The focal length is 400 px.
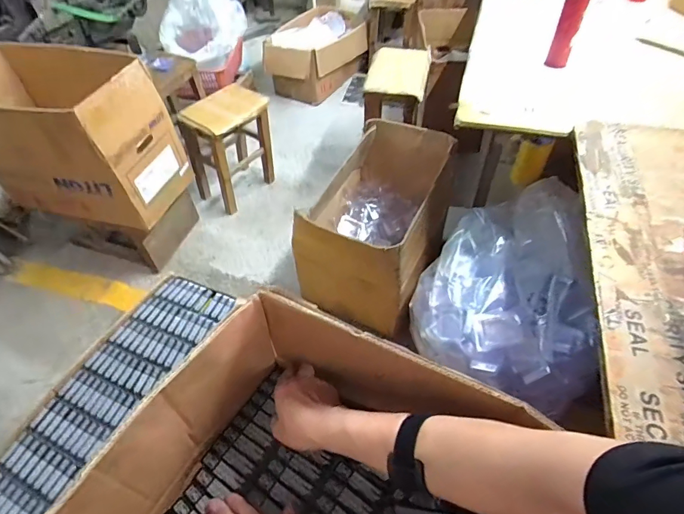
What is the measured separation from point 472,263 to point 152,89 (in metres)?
1.211

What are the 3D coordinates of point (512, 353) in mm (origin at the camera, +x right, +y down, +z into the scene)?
(429, 242, 1017)

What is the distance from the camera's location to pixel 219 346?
44.7cm

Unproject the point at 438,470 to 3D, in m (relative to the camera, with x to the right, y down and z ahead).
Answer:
(0.078, 0.173, 0.329)

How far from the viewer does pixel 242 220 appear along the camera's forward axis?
6.890 ft

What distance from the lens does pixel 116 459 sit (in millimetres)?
373

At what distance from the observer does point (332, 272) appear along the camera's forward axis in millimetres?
1399

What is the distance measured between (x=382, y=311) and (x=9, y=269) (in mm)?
1695

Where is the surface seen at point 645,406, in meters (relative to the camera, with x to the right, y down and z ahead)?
(0.417, 0.205, 0.556)

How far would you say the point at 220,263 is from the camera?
1.825 meters

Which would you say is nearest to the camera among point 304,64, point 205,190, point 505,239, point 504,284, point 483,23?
point 504,284

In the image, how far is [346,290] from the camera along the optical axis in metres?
1.436

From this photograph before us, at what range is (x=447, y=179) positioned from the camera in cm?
164.2

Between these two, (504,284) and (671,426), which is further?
(504,284)

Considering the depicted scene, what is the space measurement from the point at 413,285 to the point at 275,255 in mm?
715

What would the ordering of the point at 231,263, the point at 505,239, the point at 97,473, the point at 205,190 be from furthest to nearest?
the point at 205,190, the point at 231,263, the point at 505,239, the point at 97,473

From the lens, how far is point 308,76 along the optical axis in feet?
8.426

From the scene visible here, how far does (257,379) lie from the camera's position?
56.9 centimetres

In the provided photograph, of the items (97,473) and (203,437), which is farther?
(203,437)

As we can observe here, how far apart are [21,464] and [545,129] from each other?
151.1cm

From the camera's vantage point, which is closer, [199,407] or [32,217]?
[199,407]

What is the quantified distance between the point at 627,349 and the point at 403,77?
62.79 inches

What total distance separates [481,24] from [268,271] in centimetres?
129.2
